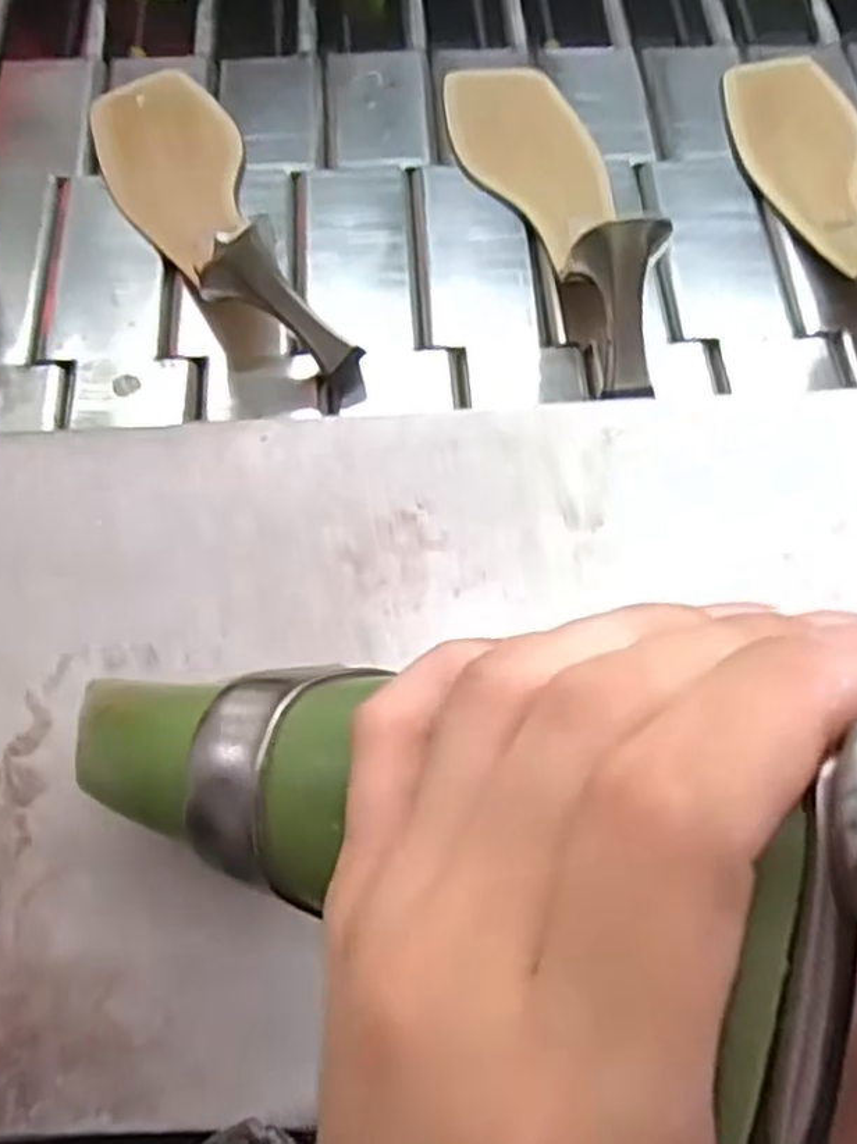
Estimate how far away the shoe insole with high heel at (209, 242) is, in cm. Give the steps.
Edge pixels: (138, 78), (325, 414)
Actual size ≈ 19.0 cm
Size in pixels = √((325 - 138)² + (414 - 78)²) = 385 px
Focal length ≈ 950 px
Distance from the camera = focal length · actual size / size in pixels = 950 · 19.0 / 385 = 46.9 cm
